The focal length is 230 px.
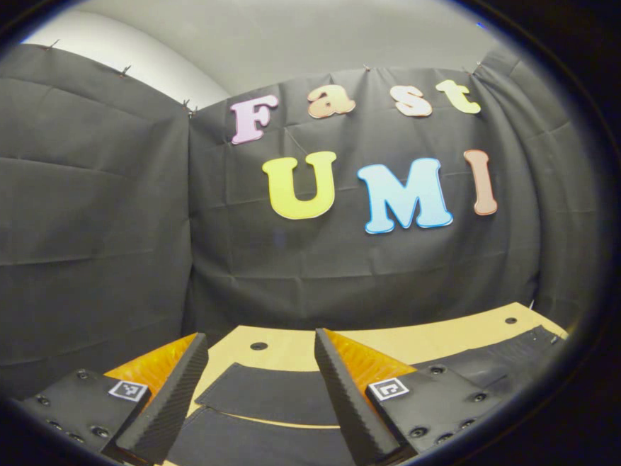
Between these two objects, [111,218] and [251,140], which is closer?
[111,218]

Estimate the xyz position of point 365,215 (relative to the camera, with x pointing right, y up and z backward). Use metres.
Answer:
(0.249, 0.086, -1.004)

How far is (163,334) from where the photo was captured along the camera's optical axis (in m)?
0.993

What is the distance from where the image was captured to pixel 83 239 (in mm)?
613

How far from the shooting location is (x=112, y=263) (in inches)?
29.77

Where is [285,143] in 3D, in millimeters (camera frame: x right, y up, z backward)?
(-118, 548, -1133)

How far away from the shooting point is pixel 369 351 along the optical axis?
119 mm

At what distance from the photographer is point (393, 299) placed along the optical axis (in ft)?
3.111

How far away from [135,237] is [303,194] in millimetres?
914

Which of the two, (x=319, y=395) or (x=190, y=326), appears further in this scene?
(x=190, y=326)

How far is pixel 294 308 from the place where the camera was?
106.9 cm

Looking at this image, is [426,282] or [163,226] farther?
[163,226]

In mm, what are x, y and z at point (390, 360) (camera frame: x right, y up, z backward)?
(50, -80, -105)

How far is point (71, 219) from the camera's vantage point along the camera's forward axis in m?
0.549

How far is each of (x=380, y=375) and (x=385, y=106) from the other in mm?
1290

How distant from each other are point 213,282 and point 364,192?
1.015 m

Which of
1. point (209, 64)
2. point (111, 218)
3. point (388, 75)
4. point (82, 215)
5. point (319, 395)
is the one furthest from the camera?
point (209, 64)

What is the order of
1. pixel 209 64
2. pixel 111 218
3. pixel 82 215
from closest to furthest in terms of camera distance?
pixel 82 215 → pixel 111 218 → pixel 209 64

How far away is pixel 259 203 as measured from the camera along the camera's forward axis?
115.4cm

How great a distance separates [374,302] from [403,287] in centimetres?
15.4

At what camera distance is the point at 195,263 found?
1.284 metres

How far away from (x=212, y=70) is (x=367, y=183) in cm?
312.2

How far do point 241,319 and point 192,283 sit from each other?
0.433 m
